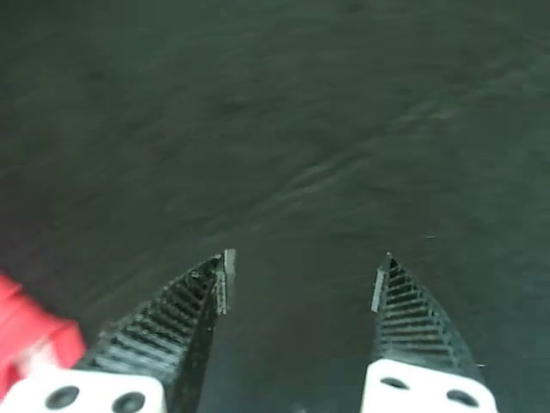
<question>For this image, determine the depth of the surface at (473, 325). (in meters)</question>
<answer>Roughly 0.204 meters from the viewpoint.</answer>
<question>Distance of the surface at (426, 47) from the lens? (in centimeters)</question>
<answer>Roughly 18.8 centimeters.</answer>
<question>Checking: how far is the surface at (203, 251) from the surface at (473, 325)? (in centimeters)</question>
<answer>About 14.8 centimeters.</answer>
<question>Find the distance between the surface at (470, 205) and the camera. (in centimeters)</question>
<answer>Maybe 19.6 centimeters.</answer>
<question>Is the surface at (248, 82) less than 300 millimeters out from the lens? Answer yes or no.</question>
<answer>Yes.</answer>
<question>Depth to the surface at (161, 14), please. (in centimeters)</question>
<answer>The surface at (161, 14) sits about 19.6 centimeters away.</answer>
